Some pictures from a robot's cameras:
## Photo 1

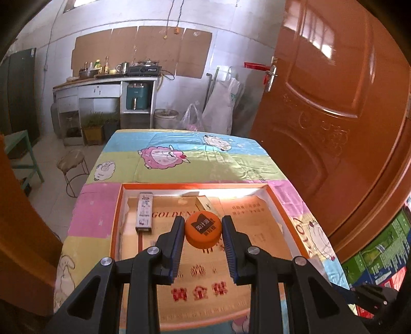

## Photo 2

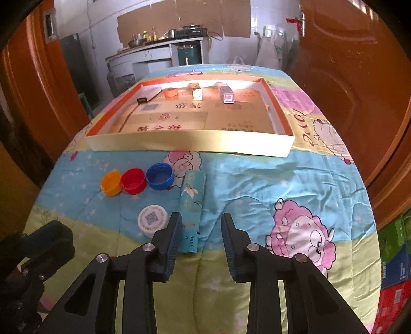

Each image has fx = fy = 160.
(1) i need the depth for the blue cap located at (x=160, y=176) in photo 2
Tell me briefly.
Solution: Maybe 17.0 centimeters.
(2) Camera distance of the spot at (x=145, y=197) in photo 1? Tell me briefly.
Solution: 26.4 centimeters or so.
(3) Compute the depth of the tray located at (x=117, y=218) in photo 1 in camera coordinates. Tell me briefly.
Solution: 20.7 centimeters or so.
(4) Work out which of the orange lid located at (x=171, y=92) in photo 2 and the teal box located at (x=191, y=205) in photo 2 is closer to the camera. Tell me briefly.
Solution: The teal box is nearer.
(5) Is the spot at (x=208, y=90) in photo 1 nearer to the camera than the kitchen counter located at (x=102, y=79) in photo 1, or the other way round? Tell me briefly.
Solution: The kitchen counter located at (x=102, y=79) in photo 1 is nearer the lens.
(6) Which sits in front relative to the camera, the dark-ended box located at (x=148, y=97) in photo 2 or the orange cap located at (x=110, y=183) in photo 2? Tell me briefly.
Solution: The orange cap is nearer.
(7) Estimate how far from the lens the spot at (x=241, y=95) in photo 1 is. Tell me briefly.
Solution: Estimated at 141.0 centimeters.
